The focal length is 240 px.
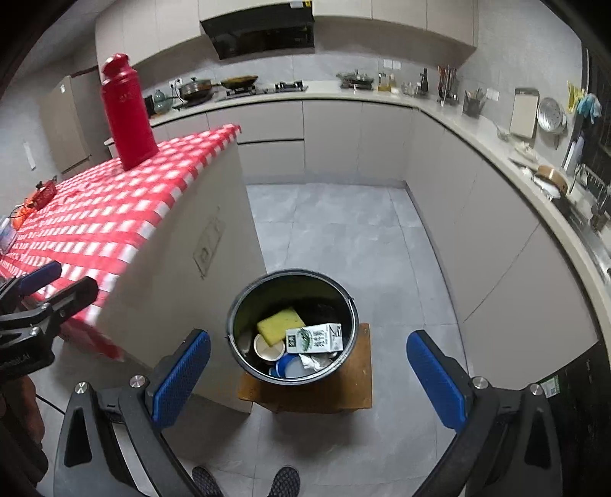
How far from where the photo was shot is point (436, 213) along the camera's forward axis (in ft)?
4.262

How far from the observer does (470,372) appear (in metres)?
0.834

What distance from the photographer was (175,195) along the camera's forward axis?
39.0 cm

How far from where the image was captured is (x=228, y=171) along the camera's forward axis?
63.5cm

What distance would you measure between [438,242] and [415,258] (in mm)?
184

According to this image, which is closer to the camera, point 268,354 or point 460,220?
point 268,354

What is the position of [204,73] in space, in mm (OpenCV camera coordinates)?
(-992, -1848, 1558)

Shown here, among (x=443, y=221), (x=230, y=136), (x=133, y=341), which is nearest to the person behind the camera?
(x=133, y=341)

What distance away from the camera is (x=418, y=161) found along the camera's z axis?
4.796ft

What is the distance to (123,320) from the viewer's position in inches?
10.00

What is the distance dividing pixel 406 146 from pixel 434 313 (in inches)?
50.55

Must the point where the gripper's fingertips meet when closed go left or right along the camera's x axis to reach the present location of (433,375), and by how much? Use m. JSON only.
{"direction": "right", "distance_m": 0.052}

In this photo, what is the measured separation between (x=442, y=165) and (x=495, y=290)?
0.799 meters

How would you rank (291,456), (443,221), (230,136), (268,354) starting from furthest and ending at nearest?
(443,221) > (291,456) > (230,136) > (268,354)

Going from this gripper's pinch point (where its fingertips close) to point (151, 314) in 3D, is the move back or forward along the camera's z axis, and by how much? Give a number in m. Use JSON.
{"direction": "forward", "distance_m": 0.198}

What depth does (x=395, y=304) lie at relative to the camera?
1178mm

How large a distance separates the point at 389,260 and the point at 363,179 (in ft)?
2.817

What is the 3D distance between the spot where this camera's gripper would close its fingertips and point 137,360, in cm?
33.5

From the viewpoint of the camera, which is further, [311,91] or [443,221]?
[311,91]

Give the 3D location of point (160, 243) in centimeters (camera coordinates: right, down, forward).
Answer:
(-25.7, -3.6, 35.6)

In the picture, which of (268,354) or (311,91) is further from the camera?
(311,91)

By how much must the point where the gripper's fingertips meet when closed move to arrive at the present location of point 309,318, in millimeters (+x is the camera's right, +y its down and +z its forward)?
(6, 98, 439)

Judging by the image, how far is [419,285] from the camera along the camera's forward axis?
49.16 inches

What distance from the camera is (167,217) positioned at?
36.7 centimetres

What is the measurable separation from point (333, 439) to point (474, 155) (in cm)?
138.9

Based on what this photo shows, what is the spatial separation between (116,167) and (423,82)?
2.193 m

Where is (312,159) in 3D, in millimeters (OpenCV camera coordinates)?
(49, -843, 1779)
